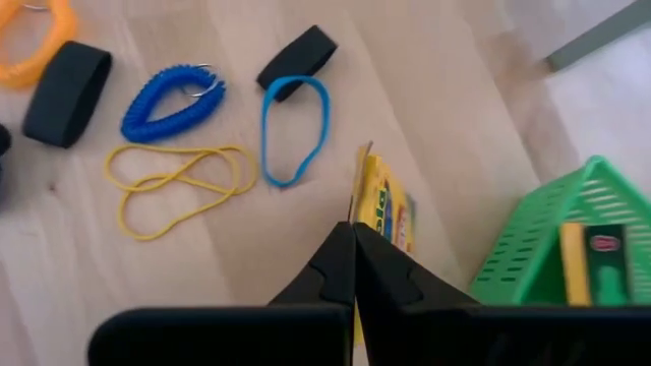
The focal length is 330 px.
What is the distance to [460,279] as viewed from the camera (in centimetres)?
22.0

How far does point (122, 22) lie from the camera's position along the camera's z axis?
19.6 centimetres

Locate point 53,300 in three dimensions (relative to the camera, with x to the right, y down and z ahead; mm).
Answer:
(-136, 60, 165)

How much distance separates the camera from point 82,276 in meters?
0.170

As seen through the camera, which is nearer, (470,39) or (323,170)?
(323,170)

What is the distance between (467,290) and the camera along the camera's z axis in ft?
0.718

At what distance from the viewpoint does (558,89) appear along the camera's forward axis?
0.272m

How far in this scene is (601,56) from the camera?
0.955 ft

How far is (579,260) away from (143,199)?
22.9 cm

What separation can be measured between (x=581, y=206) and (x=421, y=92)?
134 millimetres

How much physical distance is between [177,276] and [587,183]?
0.254 meters

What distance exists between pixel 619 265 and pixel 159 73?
0.255 meters

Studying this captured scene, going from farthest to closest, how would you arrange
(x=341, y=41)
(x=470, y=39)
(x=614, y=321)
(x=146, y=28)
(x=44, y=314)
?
(x=470, y=39), (x=341, y=41), (x=146, y=28), (x=44, y=314), (x=614, y=321)

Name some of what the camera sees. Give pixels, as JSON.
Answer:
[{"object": "yellow crayon box", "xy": [392, 209]}, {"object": "blue band", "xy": [295, 128]}]

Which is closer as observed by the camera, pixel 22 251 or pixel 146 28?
pixel 22 251

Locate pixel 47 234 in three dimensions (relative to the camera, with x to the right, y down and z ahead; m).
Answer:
(-0.143, 0.027, 0.169)

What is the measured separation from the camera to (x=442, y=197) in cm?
22.8

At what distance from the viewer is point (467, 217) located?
23.0 cm
